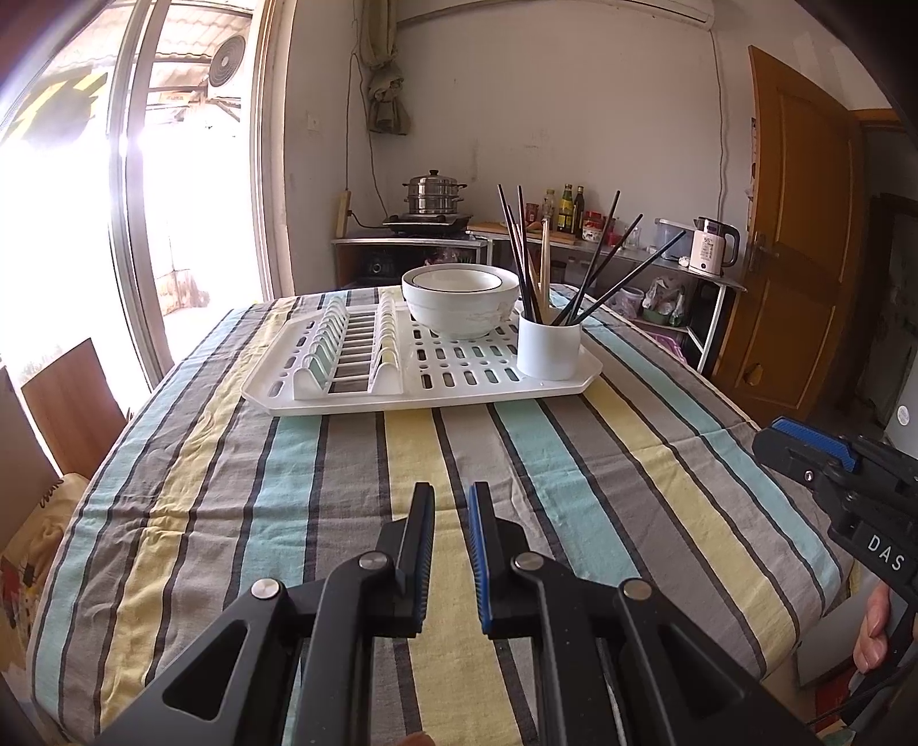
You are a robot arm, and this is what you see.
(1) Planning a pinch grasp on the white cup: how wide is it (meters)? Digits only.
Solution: 0.065
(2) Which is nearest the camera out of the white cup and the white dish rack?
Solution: white cup
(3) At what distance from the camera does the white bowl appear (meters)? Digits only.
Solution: 0.391
